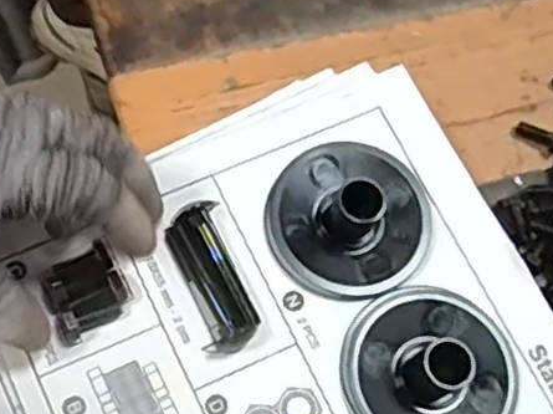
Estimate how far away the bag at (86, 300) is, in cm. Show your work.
Opposite edges: (49, 312), (121, 271)
True span ≈ 3.5 cm
Span in pixels = sqrt((121 - 49)^2 + (312 - 271)^2) = 83 px
Focal length ≈ 810 px
Depth = focal length * true span / span in pixels = 810 * 3.5 / 83 = 34.2 cm
